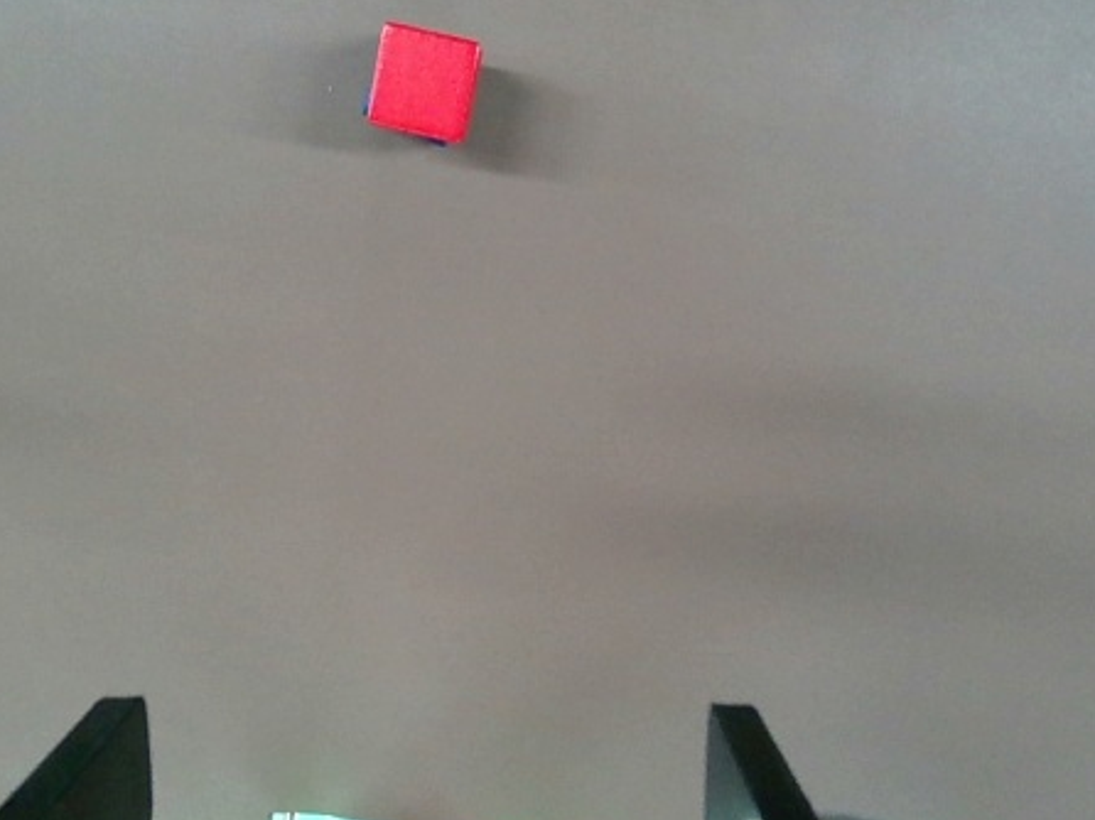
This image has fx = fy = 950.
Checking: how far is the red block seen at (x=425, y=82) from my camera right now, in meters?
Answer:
0.472 meters or so.
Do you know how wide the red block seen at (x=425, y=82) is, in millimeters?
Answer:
That'd be about 52 millimeters.
